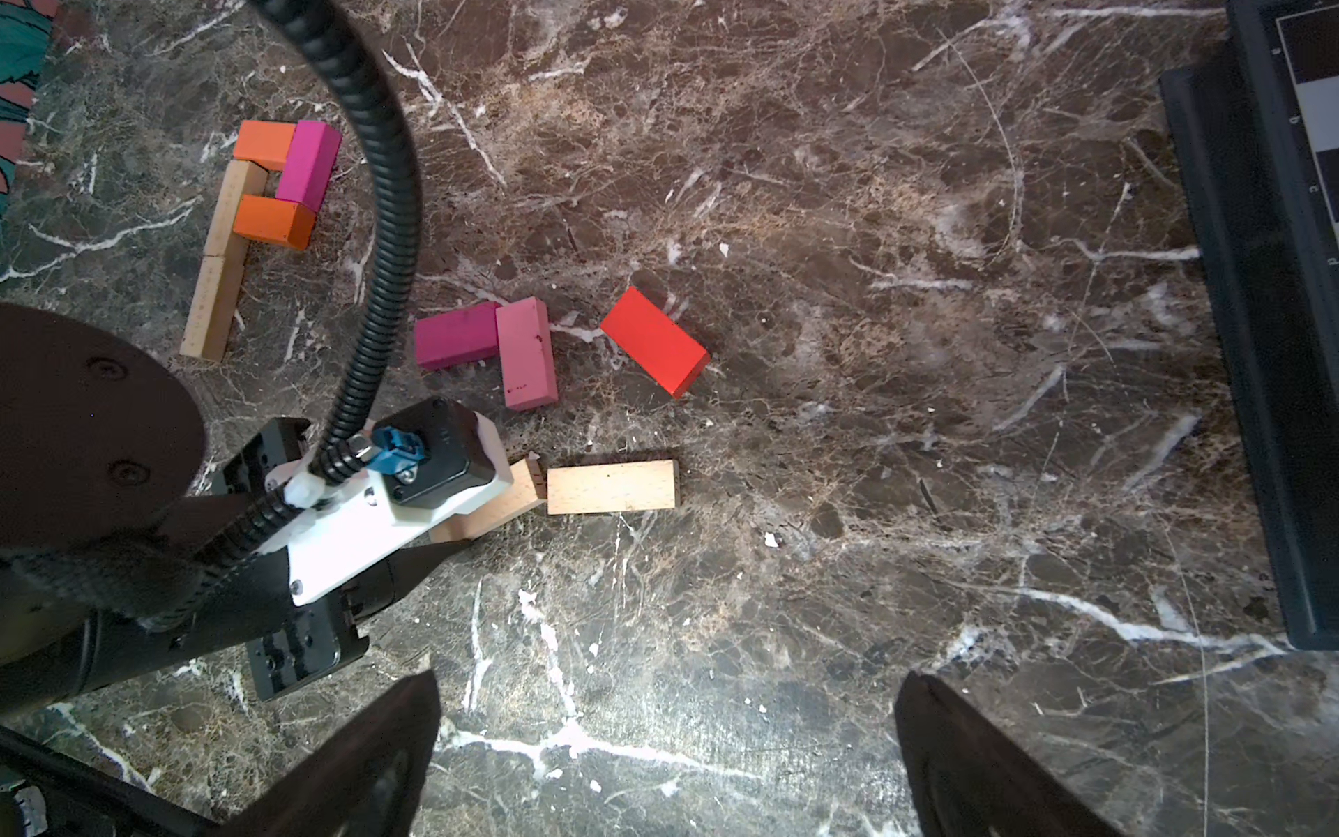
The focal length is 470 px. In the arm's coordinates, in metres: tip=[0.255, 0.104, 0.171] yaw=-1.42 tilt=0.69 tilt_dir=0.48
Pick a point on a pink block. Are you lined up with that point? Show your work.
Pink block: at (523, 318)
Spot straight below the gripper: (743, 590)
Error right in the picture ≈ -0.129 m
Error up in the picture ≈ 0.147 m
Picture right, in the arm's axes = (cos(yaw), sin(yaw)) = (cos(-1.42), sin(-1.42)) = (0.150, -0.989)
Picture up, in the arm's axes = (-sin(yaw), cos(yaw)) = (0.989, 0.150)
Move = error right · picture right + error up · picture up = -0.129 · (0.150, -0.989) + 0.147 · (0.989, 0.150) = (0.126, 0.150) m
Goal = tip + move = (0.255, 0.104) + (0.126, 0.150) = (0.381, 0.254) m
Length of the move = √(0.126² + 0.150²) = 0.196 m
Lined up (within 0.02 m)? 0.196 ≥ 0.02, so no
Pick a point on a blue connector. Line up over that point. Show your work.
Blue connector: at (402, 446)
Spot straight below the gripper: (743, 590)
Error right in the picture ≈ -0.103 m
Error up in the picture ≈ 0.056 m
Picture right, in the arm's axes = (cos(yaw), sin(yaw)) = (cos(-1.42), sin(-1.42)) = (0.150, -0.989)
Picture up, in the arm's axes = (-sin(yaw), cos(yaw)) = (0.989, 0.150)
Move = error right · picture right + error up · picture up = -0.103 · (0.150, -0.989) + 0.056 · (0.989, 0.150) = (0.040, 0.110) m
Goal = tip + move = (0.255, 0.104) + (0.040, 0.110) = (0.295, 0.214) m
Length of the move = √(0.040² + 0.110²) = 0.117 m
Lined up already (within 0.02 m)? 0.117 ≥ 0.02, so no
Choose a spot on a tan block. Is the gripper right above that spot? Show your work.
Tan block: at (634, 486)
Spot straight below the gripper: (743, 590)
Error right in the picture ≈ -0.057 m
Error up in the picture ≈ 0.051 m
Picture right, in the arm's axes = (cos(yaw), sin(yaw)) = (cos(-1.42), sin(-1.42)) = (0.150, -0.989)
Picture up, in the arm's axes = (-sin(yaw), cos(yaw)) = (0.989, 0.150)
Move = error right · picture right + error up · picture up = -0.057 · (0.150, -0.989) + 0.051 · (0.989, 0.150) = (0.042, 0.064) m
Goal = tip + move = (0.255, 0.104) + (0.042, 0.064) = (0.297, 0.168) m
Length of the move = √(0.042² + 0.064²) = 0.077 m
Lined up (within 0.02 m)? 0.077 ≥ 0.02, so no
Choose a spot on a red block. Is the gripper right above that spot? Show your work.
Red block: at (648, 335)
Spot straight below the gripper: (743, 590)
Error right in the picture ≈ -0.049 m
Error up in the picture ≈ 0.130 m
Picture right, in the arm's axes = (cos(yaw), sin(yaw)) = (cos(-1.42), sin(-1.42)) = (0.150, -0.989)
Picture up, in the arm's axes = (-sin(yaw), cos(yaw)) = (0.989, 0.150)
Move = error right · picture right + error up · picture up = -0.049 · (0.150, -0.989) + 0.130 · (0.989, 0.150) = (0.121, 0.068) m
Goal = tip + move = (0.255, 0.104) + (0.121, 0.068) = (0.376, 0.172) m
Length of the move = √(0.121² + 0.068²) = 0.139 m
Lined up (within 0.02 m)? 0.139 ≥ 0.02, so no
